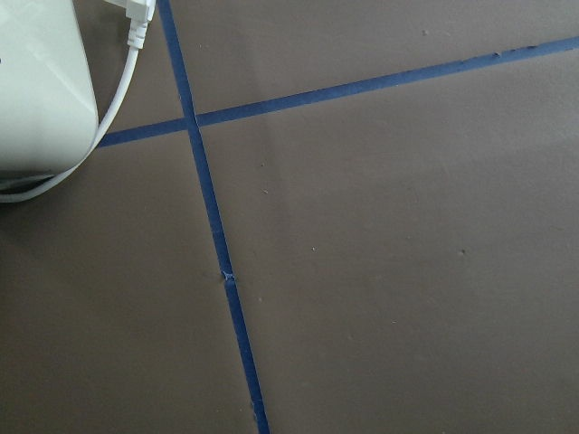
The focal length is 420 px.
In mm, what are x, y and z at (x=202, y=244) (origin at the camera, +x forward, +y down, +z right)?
(355, 21, -74)

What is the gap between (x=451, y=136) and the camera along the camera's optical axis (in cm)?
36.1

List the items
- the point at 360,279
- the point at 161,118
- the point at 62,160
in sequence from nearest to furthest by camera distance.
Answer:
the point at 62,160 → the point at 161,118 → the point at 360,279

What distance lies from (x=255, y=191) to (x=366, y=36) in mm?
158

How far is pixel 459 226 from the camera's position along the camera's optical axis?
1.211 feet

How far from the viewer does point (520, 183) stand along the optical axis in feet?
1.213

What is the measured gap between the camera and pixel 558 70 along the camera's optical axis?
0.363 meters

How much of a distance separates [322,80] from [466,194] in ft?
0.520

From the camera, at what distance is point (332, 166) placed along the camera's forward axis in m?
0.357

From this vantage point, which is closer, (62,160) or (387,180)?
(62,160)

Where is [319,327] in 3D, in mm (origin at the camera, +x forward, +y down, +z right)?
(369, 95, 26)

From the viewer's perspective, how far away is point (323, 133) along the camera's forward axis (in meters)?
0.353

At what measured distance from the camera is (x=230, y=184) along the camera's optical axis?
35.2cm

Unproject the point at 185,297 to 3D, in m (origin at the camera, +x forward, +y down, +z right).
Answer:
(0.357, 0.067, -0.089)

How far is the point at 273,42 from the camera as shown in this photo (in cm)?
34.4

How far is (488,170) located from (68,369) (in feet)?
1.310

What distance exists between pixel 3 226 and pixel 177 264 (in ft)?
0.470

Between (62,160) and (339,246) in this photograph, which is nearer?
(62,160)

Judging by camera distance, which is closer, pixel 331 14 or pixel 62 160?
pixel 62 160

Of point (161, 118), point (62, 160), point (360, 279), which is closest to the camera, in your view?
point (62, 160)

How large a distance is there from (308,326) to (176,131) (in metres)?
0.200

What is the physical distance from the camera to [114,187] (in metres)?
0.345

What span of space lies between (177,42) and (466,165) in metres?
0.263
